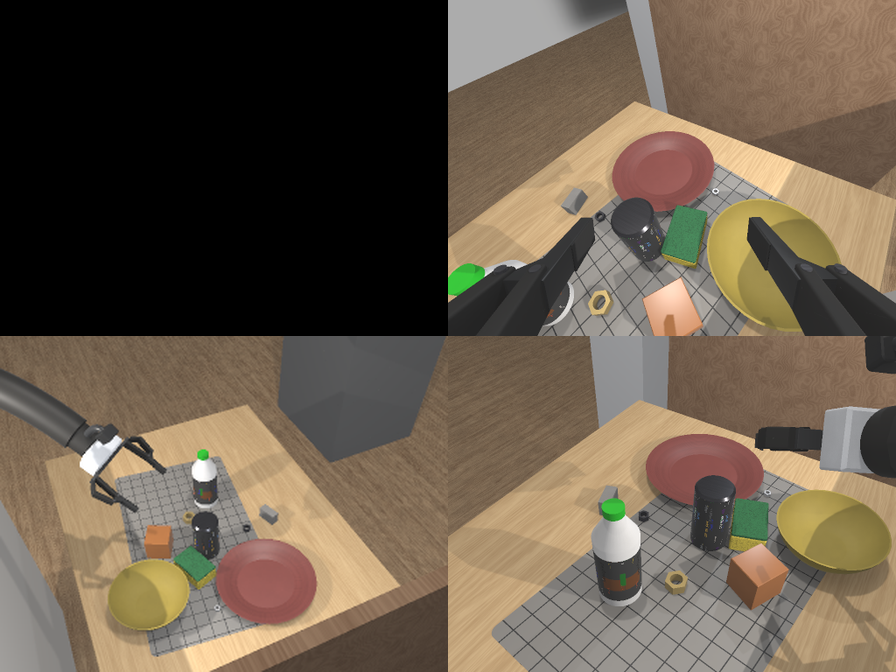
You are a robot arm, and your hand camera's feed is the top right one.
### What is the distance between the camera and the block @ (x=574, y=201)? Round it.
~0.45 metres

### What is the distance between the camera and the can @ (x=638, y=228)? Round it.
~0.29 metres

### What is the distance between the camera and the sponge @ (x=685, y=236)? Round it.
~0.36 metres

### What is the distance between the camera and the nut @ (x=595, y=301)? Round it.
~0.34 metres

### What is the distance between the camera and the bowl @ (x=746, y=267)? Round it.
~0.35 metres

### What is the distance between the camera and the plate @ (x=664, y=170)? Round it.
~0.51 metres

